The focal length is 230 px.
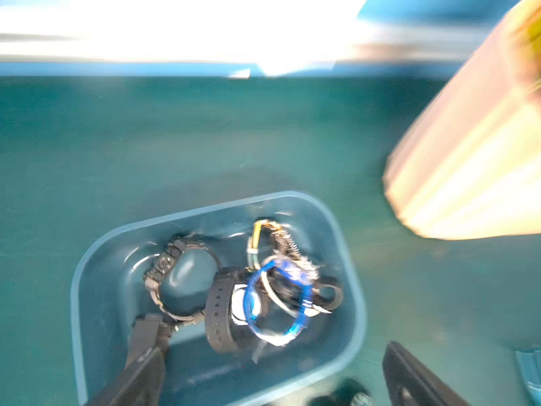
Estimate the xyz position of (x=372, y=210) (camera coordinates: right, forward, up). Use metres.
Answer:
(0.143, 0.317, -0.011)

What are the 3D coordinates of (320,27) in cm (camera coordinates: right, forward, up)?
(6.1, 28.6, 20.1)

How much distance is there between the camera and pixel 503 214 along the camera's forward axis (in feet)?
0.699

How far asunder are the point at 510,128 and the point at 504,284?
0.910 ft

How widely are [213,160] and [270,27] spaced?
16.1cm

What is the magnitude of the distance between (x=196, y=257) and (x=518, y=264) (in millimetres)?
464

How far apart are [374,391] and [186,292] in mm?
240

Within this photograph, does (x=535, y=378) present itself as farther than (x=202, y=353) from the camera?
Yes

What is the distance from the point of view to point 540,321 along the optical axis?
311mm

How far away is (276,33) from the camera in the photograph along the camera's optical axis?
0.270 m

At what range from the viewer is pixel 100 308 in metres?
0.201

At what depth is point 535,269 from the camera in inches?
13.17

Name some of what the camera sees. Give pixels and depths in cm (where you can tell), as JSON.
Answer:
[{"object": "clear blue watch", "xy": [278, 302]}, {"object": "chunky black watch", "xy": [222, 314], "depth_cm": 20.3}]

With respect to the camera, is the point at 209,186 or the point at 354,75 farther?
the point at 354,75

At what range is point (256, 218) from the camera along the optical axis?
0.249 metres

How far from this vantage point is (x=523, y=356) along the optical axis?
0.292 metres

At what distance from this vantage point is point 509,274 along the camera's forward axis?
32.4cm

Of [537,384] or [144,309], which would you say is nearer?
[144,309]
